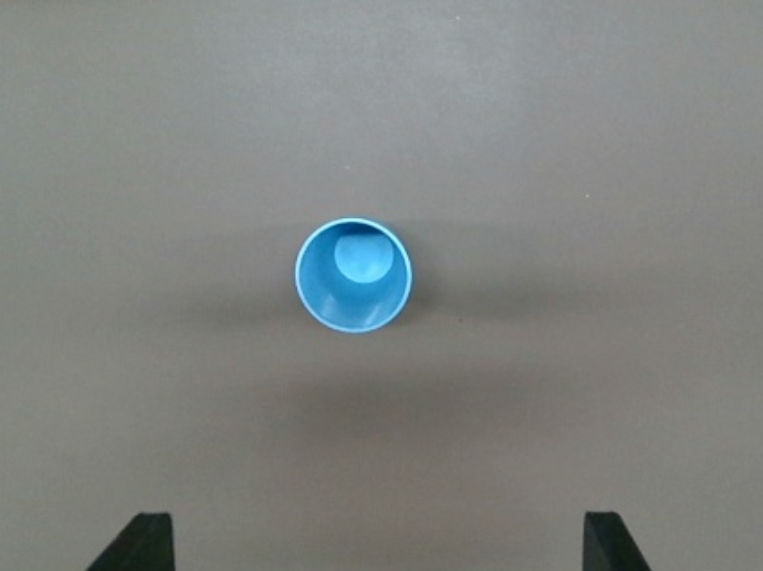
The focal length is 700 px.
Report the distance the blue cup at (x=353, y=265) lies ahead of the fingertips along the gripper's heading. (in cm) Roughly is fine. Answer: 41 centimetres
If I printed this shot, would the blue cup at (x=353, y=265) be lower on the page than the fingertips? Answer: no
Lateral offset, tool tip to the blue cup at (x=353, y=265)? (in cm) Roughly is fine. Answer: left 5 centimetres
